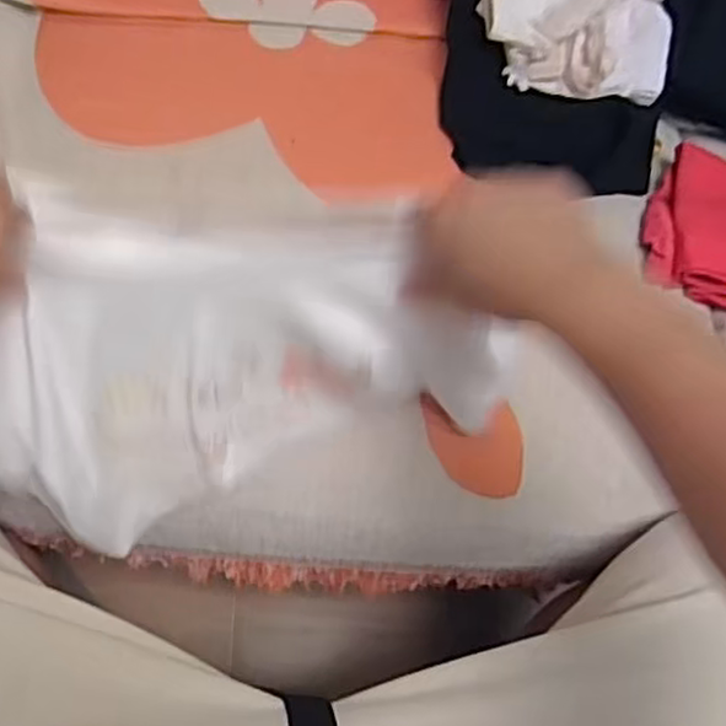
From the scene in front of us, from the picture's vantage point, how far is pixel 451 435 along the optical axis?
25.43 inches

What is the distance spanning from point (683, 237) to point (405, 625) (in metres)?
0.582

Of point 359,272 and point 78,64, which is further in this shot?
point 78,64

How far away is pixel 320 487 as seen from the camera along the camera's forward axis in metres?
0.653

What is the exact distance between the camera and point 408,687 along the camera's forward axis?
1.871ft

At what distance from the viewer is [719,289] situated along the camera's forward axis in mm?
714

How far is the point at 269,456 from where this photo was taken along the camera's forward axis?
62.2 cm

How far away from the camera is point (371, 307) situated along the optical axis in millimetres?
529

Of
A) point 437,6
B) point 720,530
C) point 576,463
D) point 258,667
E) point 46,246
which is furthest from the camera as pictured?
point 258,667

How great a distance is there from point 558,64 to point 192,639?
75.6 cm

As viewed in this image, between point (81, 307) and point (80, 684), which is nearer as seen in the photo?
point (81, 307)

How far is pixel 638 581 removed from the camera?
64.9 centimetres

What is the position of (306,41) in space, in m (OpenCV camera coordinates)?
(-0.058, -0.306, 0.801)

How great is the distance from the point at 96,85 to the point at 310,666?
735mm

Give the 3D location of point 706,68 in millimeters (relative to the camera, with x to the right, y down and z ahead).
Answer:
(311, -269, 822)

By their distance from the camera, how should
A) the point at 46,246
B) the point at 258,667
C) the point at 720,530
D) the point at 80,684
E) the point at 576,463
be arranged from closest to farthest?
the point at 720,530 < the point at 46,246 < the point at 80,684 < the point at 576,463 < the point at 258,667

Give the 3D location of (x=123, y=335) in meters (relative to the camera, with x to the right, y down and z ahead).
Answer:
(-0.152, -0.017, 0.498)

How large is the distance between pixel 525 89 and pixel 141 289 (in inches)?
15.80

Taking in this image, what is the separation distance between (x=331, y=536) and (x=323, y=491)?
5.6 cm

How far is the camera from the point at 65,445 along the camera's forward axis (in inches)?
19.56

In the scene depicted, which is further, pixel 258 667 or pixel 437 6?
pixel 258 667

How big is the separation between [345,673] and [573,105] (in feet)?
2.357

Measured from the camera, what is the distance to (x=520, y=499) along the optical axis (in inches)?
27.28
